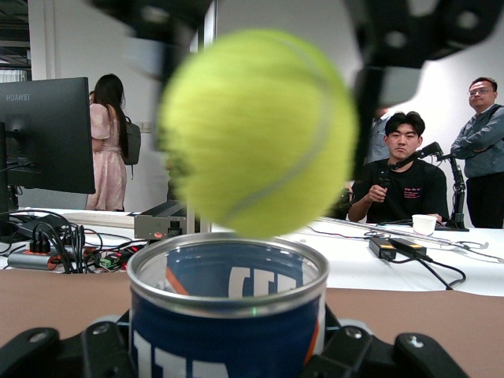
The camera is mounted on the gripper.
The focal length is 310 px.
[INFO] the ball left-right relation to gripper: right
